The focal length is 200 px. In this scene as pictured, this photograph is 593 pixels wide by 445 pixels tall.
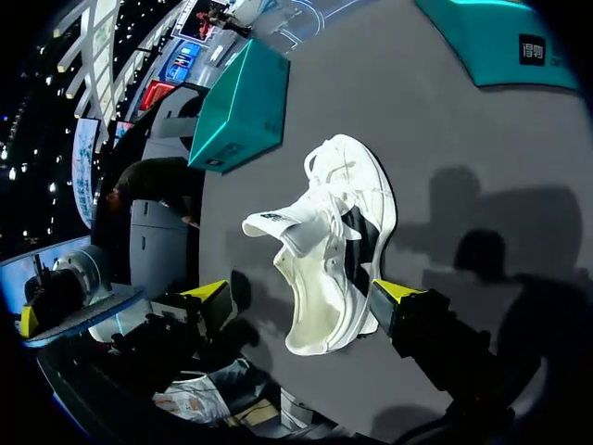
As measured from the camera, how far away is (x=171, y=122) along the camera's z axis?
608 millimetres

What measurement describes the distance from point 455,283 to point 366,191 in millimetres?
160

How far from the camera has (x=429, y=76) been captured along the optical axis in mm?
193

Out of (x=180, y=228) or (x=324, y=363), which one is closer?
(x=324, y=363)

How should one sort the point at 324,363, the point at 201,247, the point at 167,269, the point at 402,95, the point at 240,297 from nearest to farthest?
1. the point at 402,95
2. the point at 324,363
3. the point at 240,297
4. the point at 201,247
5. the point at 167,269

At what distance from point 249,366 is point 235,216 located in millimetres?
479

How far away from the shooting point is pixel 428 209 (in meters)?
0.205

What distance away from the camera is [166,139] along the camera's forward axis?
79.33 inches

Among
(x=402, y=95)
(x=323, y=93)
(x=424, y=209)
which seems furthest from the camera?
(x=323, y=93)

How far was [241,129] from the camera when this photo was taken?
36.7 centimetres

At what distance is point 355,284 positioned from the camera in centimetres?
19.0

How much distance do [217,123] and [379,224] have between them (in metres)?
0.701

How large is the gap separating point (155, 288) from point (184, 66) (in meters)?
7.101

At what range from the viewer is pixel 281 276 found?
0.393m

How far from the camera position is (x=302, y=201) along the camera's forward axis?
209 millimetres

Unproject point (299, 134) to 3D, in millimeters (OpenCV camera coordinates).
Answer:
(-2, -166, 393)

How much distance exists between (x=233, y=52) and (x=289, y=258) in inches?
219.91

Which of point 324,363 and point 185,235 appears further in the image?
point 185,235

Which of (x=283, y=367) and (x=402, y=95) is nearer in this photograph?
(x=402, y=95)

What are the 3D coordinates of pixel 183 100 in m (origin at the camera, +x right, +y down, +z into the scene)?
(-1.690, -1.636, 2.130)

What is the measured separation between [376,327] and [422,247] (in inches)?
4.94

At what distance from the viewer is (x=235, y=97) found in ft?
1.117

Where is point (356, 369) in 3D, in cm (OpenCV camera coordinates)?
(9.1, 25.5, 23.7)
